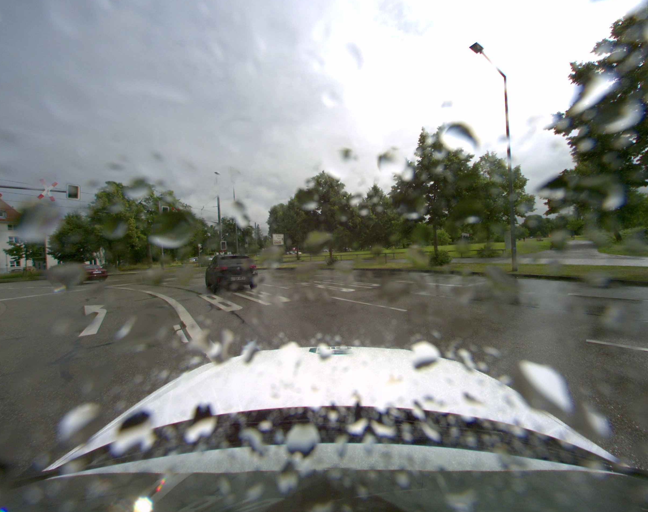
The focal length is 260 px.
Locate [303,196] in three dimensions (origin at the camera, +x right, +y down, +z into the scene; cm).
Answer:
(-177, -519, 2277)

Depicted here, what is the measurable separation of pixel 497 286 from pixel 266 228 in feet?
71.1

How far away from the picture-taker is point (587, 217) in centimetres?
3394

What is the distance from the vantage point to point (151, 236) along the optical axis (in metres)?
38.7

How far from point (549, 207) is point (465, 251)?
1507 centimetres

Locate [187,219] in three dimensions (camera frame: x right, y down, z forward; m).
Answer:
(-27.89, -7.38, 53.47)

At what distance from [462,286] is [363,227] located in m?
15.6

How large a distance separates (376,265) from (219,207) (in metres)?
19.6

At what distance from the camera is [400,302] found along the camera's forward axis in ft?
23.1

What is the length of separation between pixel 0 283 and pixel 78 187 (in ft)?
84.5

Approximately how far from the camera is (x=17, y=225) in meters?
59.4

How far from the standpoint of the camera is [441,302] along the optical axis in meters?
6.87

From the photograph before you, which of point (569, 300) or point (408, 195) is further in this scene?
point (408, 195)

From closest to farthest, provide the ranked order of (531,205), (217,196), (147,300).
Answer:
(147,300) → (531,205) → (217,196)

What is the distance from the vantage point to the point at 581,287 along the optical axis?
8291 millimetres

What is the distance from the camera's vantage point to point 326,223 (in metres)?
24.9

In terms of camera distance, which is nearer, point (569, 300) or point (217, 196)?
point (569, 300)

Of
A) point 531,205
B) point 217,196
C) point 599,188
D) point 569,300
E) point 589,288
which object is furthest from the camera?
point 217,196

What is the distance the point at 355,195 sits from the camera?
24.7 m

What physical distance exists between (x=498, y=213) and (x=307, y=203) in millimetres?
15458

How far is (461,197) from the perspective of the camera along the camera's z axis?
17.1m

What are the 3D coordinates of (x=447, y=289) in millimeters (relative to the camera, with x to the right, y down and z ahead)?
(4265, 1131, 8929)
